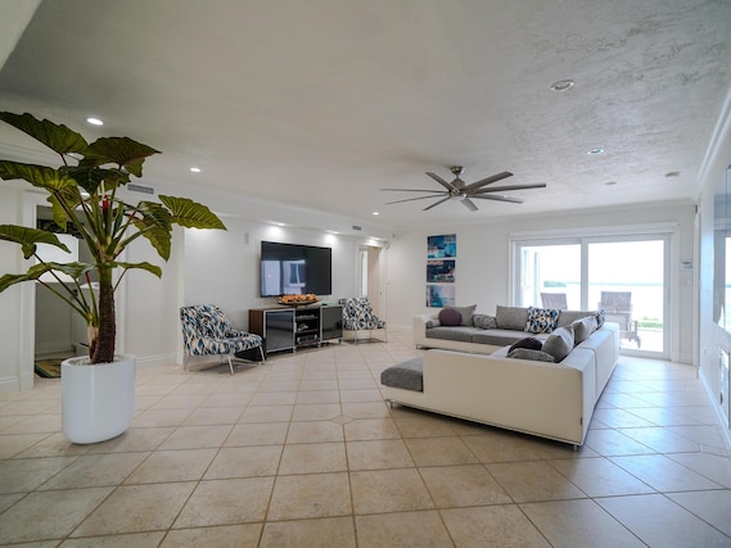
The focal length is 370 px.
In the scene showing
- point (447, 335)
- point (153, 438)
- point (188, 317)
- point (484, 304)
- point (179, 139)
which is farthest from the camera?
point (484, 304)

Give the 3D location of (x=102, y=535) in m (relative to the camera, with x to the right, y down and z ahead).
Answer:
(-1.30, 1.30, 1.91)

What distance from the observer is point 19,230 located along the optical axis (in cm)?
260

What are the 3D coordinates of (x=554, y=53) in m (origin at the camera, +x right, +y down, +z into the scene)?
(1.08, -1.27, 2.09)

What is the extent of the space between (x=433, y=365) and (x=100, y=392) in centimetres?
266

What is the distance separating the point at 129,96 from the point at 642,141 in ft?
14.3

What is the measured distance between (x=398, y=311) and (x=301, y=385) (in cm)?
513

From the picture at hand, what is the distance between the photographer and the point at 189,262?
5656mm

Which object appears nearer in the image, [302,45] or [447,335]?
[302,45]

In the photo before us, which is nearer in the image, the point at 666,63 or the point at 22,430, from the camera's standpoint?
the point at 666,63

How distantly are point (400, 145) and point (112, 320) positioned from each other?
2.89 metres

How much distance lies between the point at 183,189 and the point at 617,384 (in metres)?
6.26

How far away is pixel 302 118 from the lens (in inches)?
121

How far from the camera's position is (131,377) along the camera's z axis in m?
3.15

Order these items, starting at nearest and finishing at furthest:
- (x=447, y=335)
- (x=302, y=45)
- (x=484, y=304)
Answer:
(x=302, y=45) < (x=447, y=335) < (x=484, y=304)

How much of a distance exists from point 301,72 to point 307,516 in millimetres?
2611

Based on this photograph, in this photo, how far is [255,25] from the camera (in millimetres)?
1947

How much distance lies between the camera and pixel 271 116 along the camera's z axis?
3040mm

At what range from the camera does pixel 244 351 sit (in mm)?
5794

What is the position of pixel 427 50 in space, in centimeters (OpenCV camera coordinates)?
(35, -127, 210)

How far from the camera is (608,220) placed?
637 cm

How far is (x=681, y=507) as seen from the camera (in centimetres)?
205

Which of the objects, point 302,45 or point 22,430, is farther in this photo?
point 22,430
